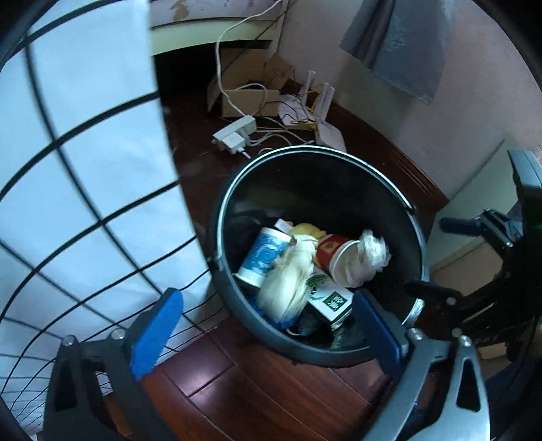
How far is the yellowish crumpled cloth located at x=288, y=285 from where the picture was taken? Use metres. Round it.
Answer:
around 0.25 m
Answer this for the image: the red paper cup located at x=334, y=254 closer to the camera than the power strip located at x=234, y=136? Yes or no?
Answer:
yes
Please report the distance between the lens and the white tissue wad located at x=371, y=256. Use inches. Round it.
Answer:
around 9 in
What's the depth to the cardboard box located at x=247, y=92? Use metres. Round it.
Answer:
around 0.55 m
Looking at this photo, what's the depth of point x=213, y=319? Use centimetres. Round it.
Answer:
around 21 cm
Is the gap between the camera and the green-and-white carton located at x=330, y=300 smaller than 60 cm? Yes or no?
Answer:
yes
